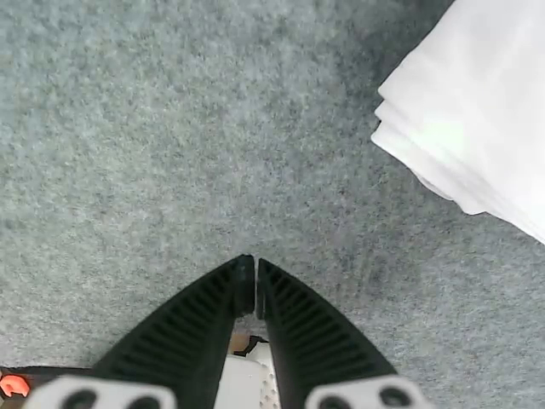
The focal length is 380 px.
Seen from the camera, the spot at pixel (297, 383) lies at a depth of 8 cm.
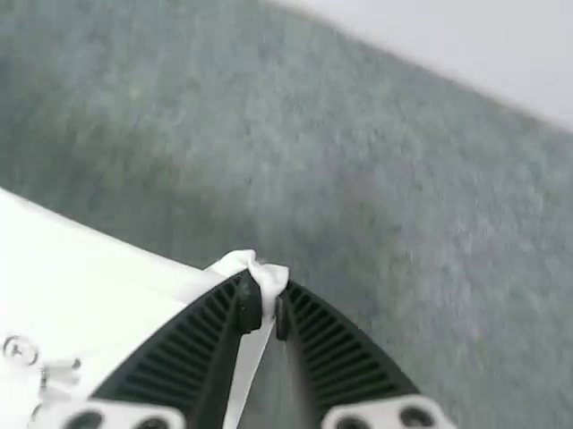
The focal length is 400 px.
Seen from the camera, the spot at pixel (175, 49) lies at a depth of 27 cm.
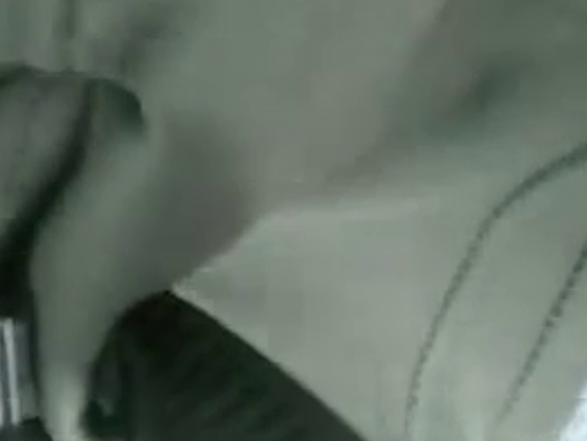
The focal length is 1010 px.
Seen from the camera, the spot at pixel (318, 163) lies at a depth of 12 cm.
